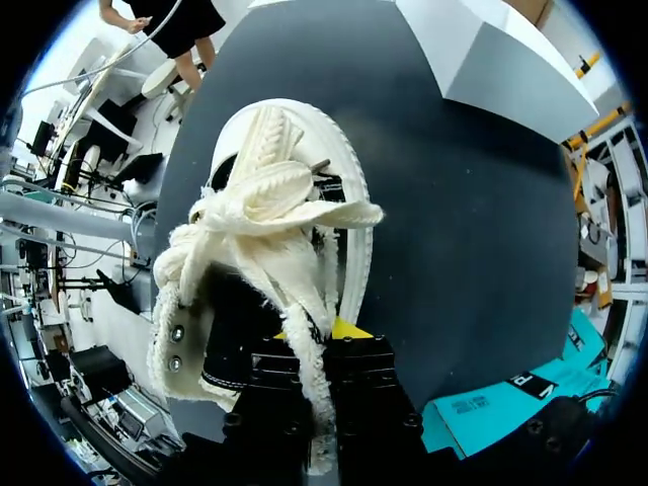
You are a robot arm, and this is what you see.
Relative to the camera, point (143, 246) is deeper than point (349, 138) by 495 millimetres.
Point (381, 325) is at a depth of 190 millimetres.
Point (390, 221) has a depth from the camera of 200 millimetres.
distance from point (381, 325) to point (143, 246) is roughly 1016 millimetres
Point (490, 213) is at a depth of 190 millimetres.
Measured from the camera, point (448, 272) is 189 millimetres away.
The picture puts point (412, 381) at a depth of 179 millimetres.
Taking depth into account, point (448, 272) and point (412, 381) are 122 millimetres apart.
